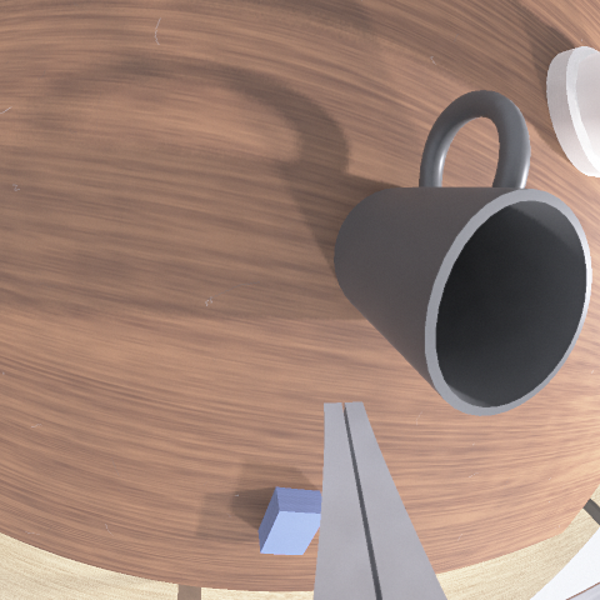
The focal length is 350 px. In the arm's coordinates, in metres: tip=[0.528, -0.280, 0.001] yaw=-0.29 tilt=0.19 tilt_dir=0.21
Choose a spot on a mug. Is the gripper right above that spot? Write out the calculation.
Mug: pixel (493, 281)
Spot straight below the gripper: (301, 323)
Gap right in the picture ~ 0.078 m
Gap up in the picture ~ 0.025 m
Picture right, in the arm's axes = (cos(yaw), sin(yaw)) = (cos(-0.29), sin(-0.29)) = (0.958, -0.286)
Picture up, in the arm's axes = (-sin(yaw), cos(yaw)) = (0.286, 0.958)
Move = gap right * picture right + gap up * picture up = 0.078 * (0.958, -0.286) + 0.025 * (0.286, 0.958) = (0.082, 0.002) m
Goal = tip + move = (0.528, -0.280) + (0.082, 0.002) = (0.610, -0.278) m
Length of the move = sqrt(0.082**2 + 0.002**2) = 0.082 m
Lined up (within 0.02 m)? 0.082 >= 0.02, so no
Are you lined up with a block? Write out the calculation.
Block: pixel (290, 521)
Spot straight below the gripper: (301, 323)
Gap right in the picture ~ -0.013 m
Gap up in the picture ~ -0.121 m
Picture right, in the arm's axes = (cos(yaw), sin(yaw)) = (cos(-0.29), sin(-0.29)) = (0.958, -0.286)
Picture up, in the arm's axes = (-sin(yaw), cos(yaw)) = (0.286, 0.958)
Move = gap right * picture right + gap up * picture up = -0.013 * (0.958, -0.286) + (-0.121) * (0.286, 0.958) = (-0.047, -0.112) m
Goal = tip + move = (0.528, -0.280) + (-0.047, -0.112) = (0.481, -0.392) m
Length of the move = sqrt((-0.047)**2 + (-0.112)**2) = 0.121 m
Lined up (within 0.02 m)? 0.121 >= 0.02, so no
